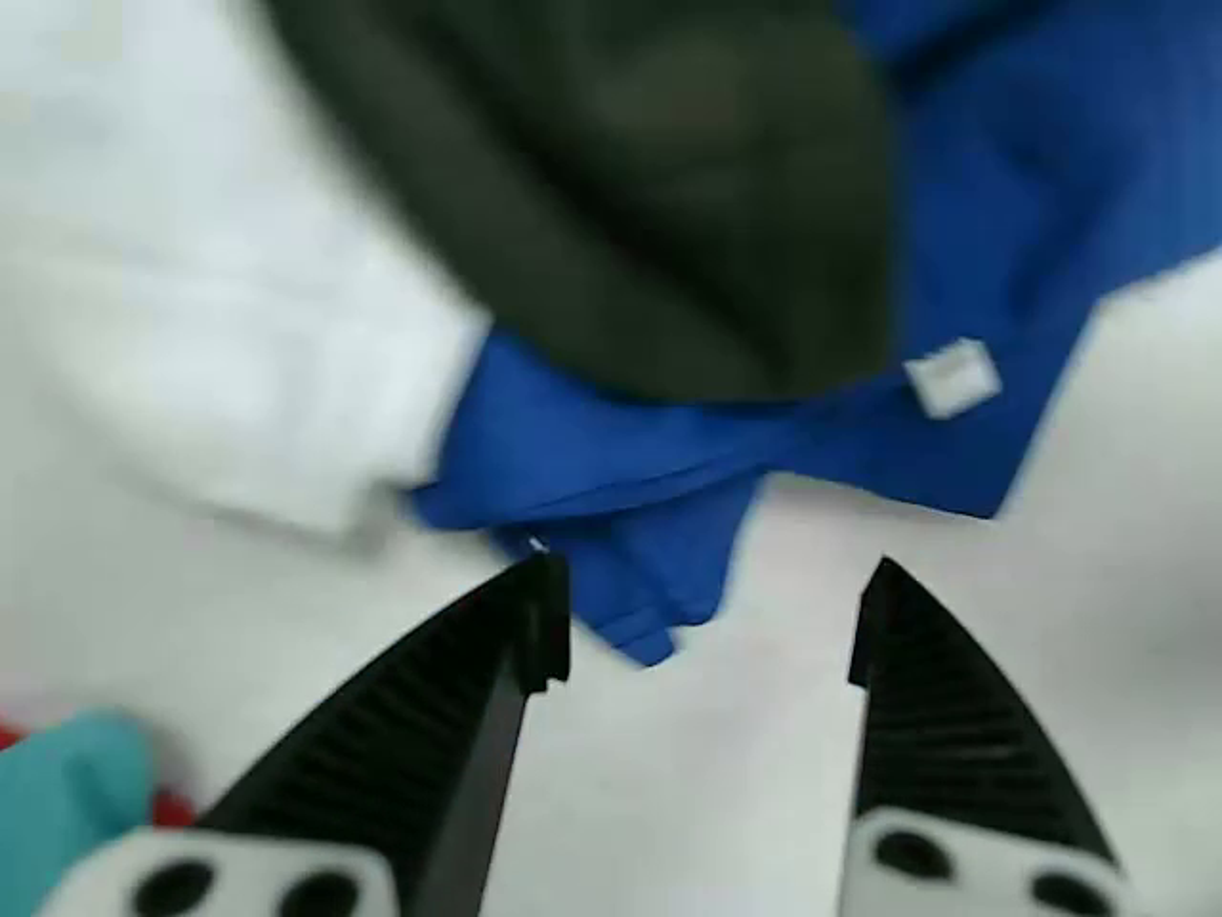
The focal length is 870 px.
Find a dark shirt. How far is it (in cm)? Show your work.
Pixel: (650, 191)
Opposite edges: (392, 200), (892, 200)
Size in the image = 892 - 392 = 500 px
Real size ~ 9.9 cm
Depth = focal length * real size / size in the image = 870 * 9.9 / 500 = 17.2 cm
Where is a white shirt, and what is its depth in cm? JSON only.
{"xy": [231, 344], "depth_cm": 18.9}
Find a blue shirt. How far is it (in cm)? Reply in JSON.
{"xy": [764, 461], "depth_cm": 19.4}
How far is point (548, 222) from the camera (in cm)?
17.7
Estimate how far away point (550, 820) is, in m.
0.245
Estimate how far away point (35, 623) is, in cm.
22.2
